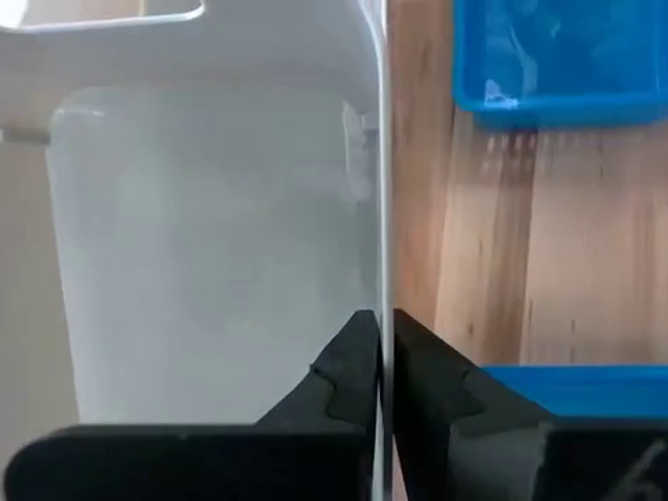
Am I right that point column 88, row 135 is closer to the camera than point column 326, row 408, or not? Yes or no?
No.

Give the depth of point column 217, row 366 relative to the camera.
About 149 millimetres.

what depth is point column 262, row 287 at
About 146 millimetres.

